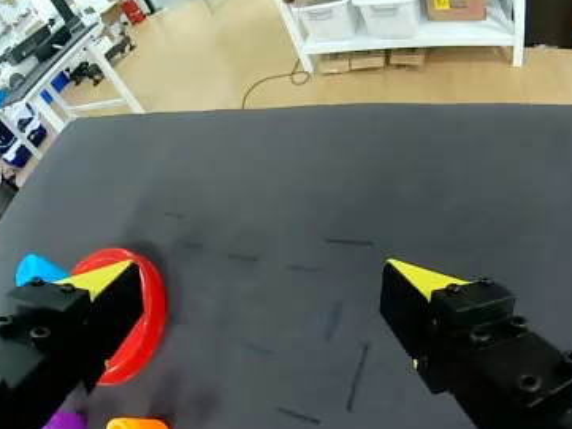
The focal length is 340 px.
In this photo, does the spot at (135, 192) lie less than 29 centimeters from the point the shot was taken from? No.
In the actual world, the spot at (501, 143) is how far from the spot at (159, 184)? 43.6 centimeters.
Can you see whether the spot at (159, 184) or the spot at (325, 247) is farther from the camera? The spot at (159, 184).
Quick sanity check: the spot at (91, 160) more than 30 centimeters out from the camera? Yes.
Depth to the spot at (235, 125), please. 45.9 centimeters.
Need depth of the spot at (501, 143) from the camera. 29.4 centimeters.
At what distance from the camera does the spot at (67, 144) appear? 65.4 centimeters.
